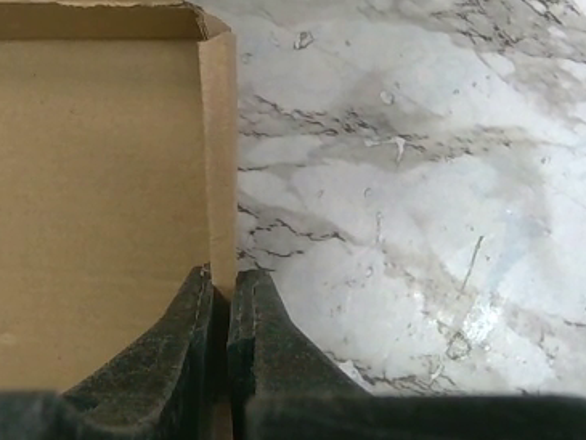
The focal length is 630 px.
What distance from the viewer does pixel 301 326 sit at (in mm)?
249

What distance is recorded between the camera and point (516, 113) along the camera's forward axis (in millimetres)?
253

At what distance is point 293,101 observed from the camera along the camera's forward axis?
0.844ft

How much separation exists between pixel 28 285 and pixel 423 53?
173mm

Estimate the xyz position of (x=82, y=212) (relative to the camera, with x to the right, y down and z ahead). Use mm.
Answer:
(-62, -2, 182)

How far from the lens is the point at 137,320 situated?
0.611 feet

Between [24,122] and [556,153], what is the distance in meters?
0.195

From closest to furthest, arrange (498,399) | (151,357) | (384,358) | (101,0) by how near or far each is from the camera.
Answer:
(498,399)
(151,357)
(101,0)
(384,358)

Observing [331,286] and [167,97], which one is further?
[331,286]

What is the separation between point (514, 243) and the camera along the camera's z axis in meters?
0.249

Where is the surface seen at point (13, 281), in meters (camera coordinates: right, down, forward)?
(-0.084, 0.019, 0.186)

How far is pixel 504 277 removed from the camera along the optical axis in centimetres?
24.8

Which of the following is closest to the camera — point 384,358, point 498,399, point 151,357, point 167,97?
point 498,399

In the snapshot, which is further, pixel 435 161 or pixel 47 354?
pixel 435 161

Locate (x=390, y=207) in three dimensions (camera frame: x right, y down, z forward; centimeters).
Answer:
(3.8, -0.5, 25.2)

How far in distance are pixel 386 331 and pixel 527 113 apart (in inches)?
4.04

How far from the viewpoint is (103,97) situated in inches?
6.97

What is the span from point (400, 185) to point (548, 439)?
222 millimetres

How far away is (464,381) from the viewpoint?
245 mm

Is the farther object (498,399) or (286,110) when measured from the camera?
(286,110)

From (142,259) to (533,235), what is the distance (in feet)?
0.498

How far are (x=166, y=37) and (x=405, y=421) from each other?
0.510ft

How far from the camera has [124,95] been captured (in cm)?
17.7
